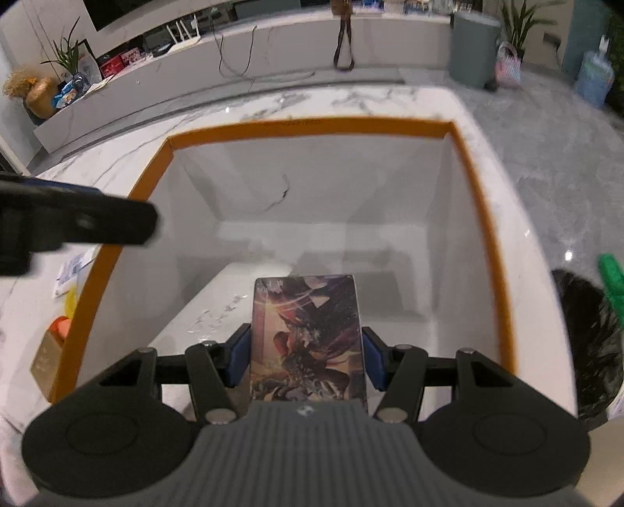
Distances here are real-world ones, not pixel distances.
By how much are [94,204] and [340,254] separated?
0.207 metres

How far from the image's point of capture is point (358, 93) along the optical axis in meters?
0.406

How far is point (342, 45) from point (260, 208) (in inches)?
58.16

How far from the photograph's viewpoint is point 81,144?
158.3 centimetres

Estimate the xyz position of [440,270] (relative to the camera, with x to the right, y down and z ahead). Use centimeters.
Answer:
(10.3, 0.6, 21.1)

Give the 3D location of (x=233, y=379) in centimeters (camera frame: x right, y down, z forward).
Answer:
(-2.6, 4.1, 9.6)

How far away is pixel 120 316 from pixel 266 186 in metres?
0.155

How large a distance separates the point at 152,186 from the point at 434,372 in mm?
214

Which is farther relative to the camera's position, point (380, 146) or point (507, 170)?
point (507, 170)

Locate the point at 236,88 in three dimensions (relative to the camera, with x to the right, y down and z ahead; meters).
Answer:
(-0.396, -0.974, 1.390)

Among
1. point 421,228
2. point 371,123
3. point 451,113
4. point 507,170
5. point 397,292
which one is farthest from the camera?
point 507,170

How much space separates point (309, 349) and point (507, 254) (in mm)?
220

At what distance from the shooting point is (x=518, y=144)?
0.885 m

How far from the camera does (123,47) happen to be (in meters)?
1.323

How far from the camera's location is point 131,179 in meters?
0.385

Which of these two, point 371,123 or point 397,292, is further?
point 397,292

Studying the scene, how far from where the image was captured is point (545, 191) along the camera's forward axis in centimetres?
74.8

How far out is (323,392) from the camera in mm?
118

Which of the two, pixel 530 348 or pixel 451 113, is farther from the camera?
pixel 451 113

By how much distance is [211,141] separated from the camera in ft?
0.667

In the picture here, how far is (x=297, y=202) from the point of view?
0.835ft

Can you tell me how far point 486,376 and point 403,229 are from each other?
201 mm

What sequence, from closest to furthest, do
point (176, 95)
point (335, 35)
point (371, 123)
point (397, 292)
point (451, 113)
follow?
1. point (371, 123)
2. point (397, 292)
3. point (451, 113)
4. point (335, 35)
5. point (176, 95)
